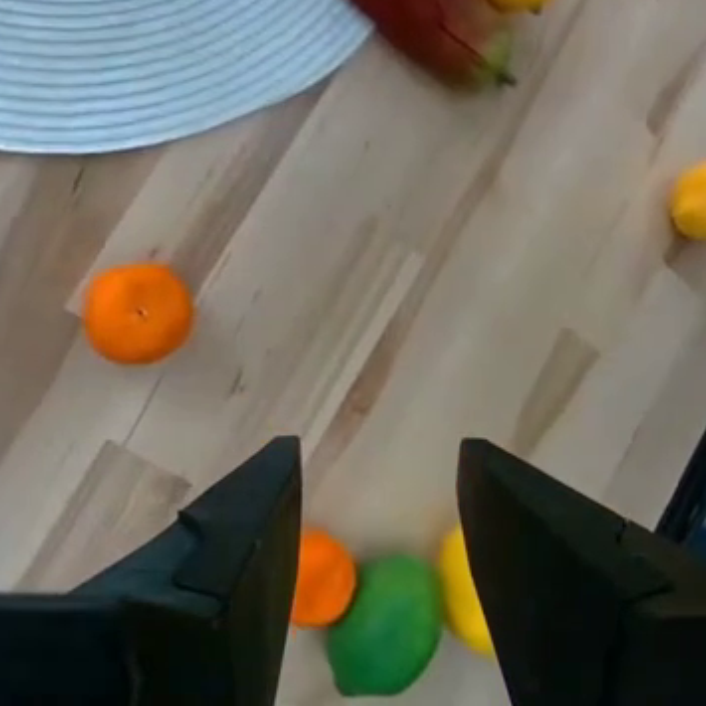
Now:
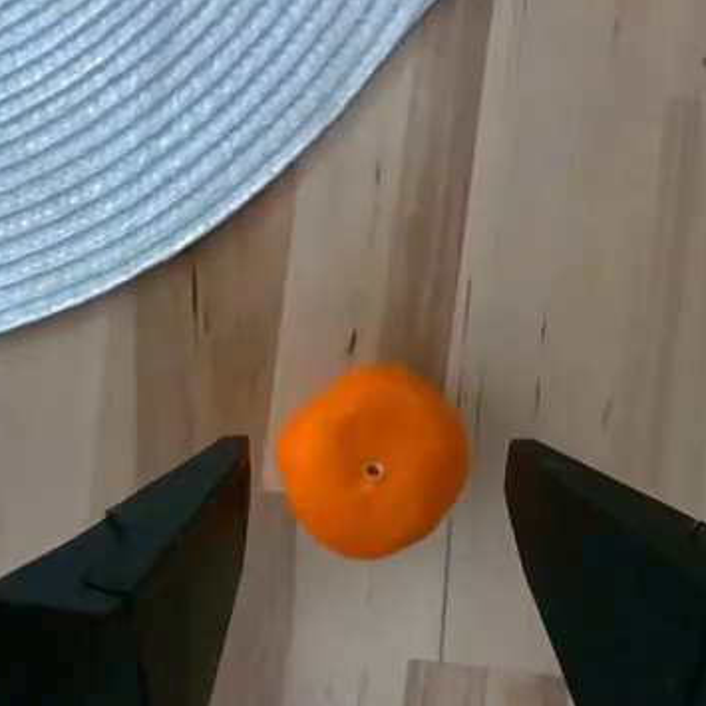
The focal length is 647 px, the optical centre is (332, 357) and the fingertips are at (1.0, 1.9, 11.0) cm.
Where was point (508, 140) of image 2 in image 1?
[282, 191]
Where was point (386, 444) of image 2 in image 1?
[154, 304]
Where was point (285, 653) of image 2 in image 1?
[34, 406]
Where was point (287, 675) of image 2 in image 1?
[29, 419]
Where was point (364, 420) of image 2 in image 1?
[149, 287]
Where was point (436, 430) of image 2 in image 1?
[184, 310]
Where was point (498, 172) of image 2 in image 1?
[270, 204]
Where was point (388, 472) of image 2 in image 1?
[148, 317]
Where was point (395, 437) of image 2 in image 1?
[161, 303]
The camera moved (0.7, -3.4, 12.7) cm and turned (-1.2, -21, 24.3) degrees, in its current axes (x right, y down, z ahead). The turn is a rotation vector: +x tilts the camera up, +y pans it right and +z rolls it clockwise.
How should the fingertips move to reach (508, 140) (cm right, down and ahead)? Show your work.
Match in image 1: (282, 191)
Lens distortion: small
Without the rotation = (282, 191) rotated by (1.2, 21, -24.3) degrees = (447, 159)
Disparity in x = 447 - 508 = -61 px
Pixels from centre = 447 - 332 = 115 px
Depth = (focal length * move right - pixels from centre * move ahead) / disparity = (647 * 0.7 - 115 * 12.7) / (-61) = (452.9 - 1460.5) / (-61) = -1007.6 / (-61) = 16.5 cm
Right of the camera = (x - centre x) * depth / focal length = (508 - 332) * 16.5 / 647 = 4.5 cm
Down from the camera = (y - centre y) * depth / focal length = (140 - 357) * 16.5 / 647 = -5.5 cm
From the fingertips = (right, down, depth) - fingertips = (4.5, -5.5, 16.5) - (1.0, 1.9, 11.0) = (3.5, -7.4, 5.5) cm
Between the fingers? no
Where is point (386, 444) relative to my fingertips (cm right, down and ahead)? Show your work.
Match in image 1: (154, 304)
Lens distortion: small
Without the rotation = (154, 304) rotated by (1.2, 21, -24.3) degrees = (380, 319)
Disparity in y = 319 - 444 = -125 px
Pixels from centre = 319 - 357 = -38 px
Depth = (focal length * move down - pixels from centre * move ahead) / disparity = (647 * (-3.4) - (-38) * 12.7) / (-125) = (-2199.8 - (-482.6)) / (-125) = -1717.2 / (-125) = 13.7 cm
Right of the camera = (x - centre x) * depth / focal length = (386 - 332) * 13.7 / 647 = 1.1 cm
Down from the camera = (y - centre y) * depth / focal length = (444 - 357) * 13.7 / 647 = 1.8 cm
From the fingertips = (right, down, depth) - fingertips = (1.1, 1.8, 13.7) - (1.0, 1.9, 11.0) = (0.1, -0.1, 2.7) cm
Between the fingers? no
